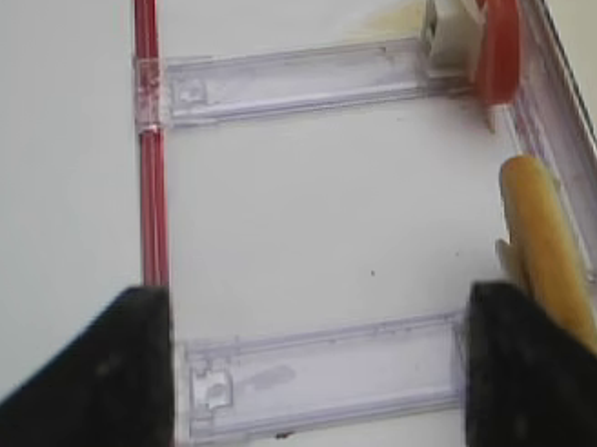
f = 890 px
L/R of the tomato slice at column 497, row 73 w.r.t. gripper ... Right
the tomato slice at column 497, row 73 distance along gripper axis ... 24.8 centimetres
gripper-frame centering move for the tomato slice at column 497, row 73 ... Right 7.7 centimetres, down 3.8 centimetres
